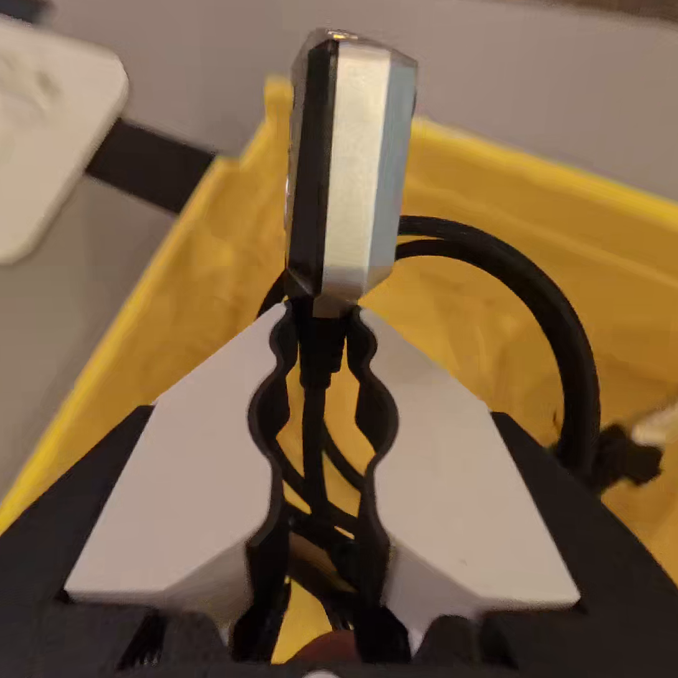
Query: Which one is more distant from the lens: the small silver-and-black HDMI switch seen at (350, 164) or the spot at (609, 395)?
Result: It would be the spot at (609, 395).
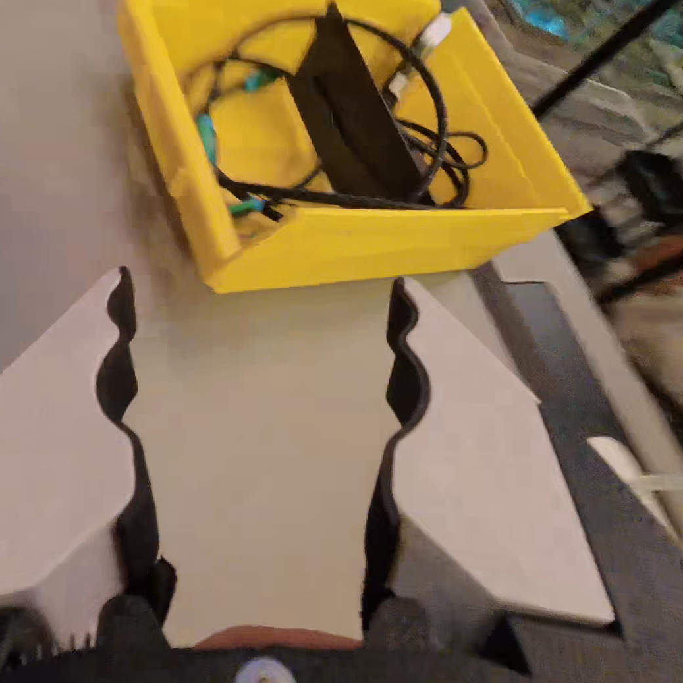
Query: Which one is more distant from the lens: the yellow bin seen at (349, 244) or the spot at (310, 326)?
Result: It would be the spot at (310, 326).
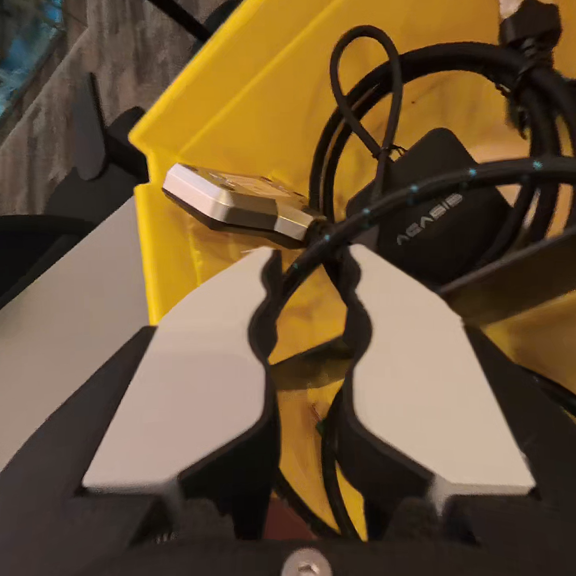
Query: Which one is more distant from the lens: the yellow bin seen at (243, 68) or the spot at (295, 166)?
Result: It would be the spot at (295, 166).
